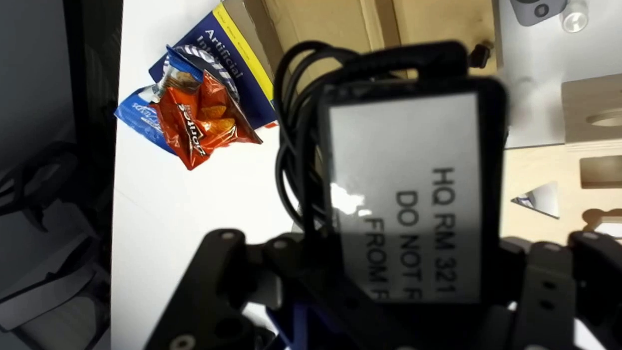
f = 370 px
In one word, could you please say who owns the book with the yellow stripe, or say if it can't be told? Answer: Unknown
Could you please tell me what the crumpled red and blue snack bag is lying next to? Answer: The snack bag is lying against a dark blue book with a yellow stripe.
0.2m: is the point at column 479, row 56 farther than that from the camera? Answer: yes
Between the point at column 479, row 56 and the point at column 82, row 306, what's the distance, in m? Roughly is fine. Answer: 2.6
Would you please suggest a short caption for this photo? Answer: Robot gripper holding a labelled black device
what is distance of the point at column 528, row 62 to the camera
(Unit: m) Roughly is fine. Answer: 0.4
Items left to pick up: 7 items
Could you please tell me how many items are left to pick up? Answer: 7 items
